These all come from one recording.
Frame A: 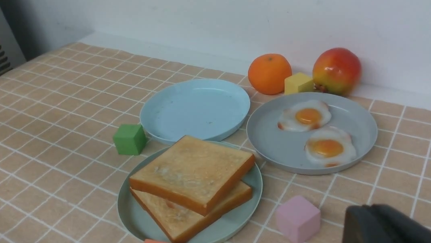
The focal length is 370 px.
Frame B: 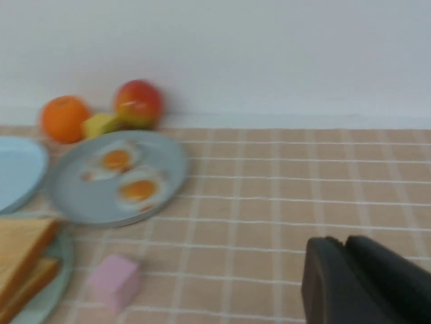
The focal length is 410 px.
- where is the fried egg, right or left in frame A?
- right
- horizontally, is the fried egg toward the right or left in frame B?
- left
